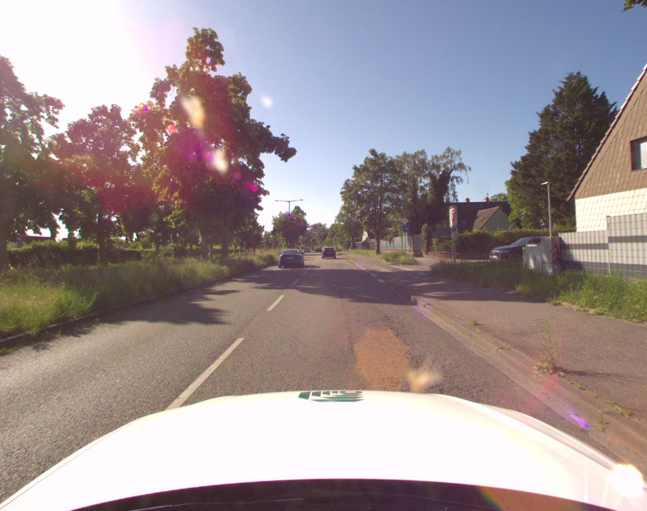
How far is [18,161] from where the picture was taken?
25.7 metres

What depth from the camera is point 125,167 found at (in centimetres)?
3737

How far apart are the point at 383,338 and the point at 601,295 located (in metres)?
4.10

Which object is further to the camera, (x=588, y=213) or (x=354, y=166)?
(x=354, y=166)

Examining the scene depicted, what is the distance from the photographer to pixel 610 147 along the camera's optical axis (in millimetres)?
15029

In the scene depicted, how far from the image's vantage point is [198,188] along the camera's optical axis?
882 inches

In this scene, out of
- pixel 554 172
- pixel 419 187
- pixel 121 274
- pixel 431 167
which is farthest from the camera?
pixel 431 167

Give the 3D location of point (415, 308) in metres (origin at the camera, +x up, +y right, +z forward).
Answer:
(-1.28, 2.25, 9.59)

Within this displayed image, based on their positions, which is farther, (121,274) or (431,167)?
(431,167)

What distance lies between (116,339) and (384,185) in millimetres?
35756

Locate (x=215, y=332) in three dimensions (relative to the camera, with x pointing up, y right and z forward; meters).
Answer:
(-1.44, -2.05, 7.44)

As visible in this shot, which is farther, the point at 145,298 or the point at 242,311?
the point at 145,298

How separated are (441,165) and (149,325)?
50.9 meters

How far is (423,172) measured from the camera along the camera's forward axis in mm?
48838

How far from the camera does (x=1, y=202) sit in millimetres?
24162

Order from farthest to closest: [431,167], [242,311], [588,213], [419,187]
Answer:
[431,167], [419,187], [588,213], [242,311]

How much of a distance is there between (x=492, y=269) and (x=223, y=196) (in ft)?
48.3

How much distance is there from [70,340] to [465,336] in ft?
22.8

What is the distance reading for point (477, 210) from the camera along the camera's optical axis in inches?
2491

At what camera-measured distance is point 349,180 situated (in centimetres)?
4171

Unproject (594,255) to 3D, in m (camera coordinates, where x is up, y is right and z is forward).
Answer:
(-0.01, 8.85, 12.66)

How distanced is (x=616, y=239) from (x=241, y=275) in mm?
17681

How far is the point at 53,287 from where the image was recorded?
10.6 metres
